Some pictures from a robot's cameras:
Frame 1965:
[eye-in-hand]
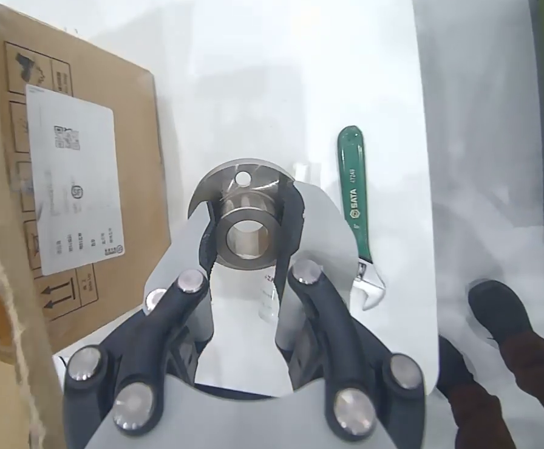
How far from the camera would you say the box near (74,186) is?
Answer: 0.197 m
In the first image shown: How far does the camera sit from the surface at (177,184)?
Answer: 0.308 m
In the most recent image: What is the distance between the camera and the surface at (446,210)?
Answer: 0.770 m
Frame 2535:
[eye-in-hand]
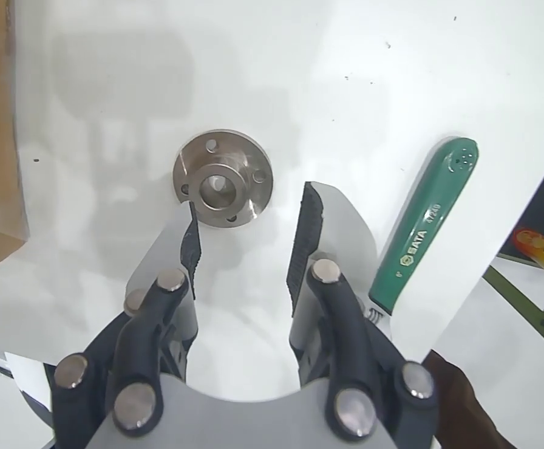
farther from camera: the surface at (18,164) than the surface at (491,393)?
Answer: no
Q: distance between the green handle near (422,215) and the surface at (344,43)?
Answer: 0.099 m
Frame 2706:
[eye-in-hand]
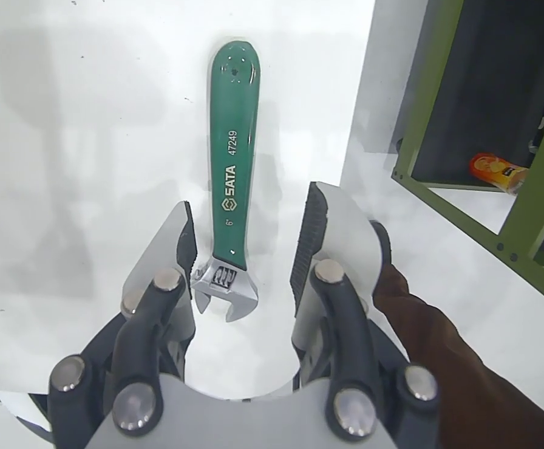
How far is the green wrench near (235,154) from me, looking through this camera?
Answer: 0.134 m
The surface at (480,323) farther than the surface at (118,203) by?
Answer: 1.063 m
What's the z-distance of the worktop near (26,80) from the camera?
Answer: 0.117 m
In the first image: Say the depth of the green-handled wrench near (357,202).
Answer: 0.245 m
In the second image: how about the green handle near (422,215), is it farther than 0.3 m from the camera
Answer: no
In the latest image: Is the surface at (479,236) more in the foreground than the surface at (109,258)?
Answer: no
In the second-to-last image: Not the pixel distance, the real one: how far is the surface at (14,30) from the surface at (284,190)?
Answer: 0.165 m
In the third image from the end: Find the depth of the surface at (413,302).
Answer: 0.252 m
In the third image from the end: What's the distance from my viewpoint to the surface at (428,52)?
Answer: 0.720 m
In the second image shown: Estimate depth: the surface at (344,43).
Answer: 0.135 m
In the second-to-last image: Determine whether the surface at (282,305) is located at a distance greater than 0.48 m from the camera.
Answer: no
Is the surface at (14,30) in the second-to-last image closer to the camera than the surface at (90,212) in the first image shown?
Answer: yes
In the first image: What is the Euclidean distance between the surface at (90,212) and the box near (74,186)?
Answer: 0.023 m
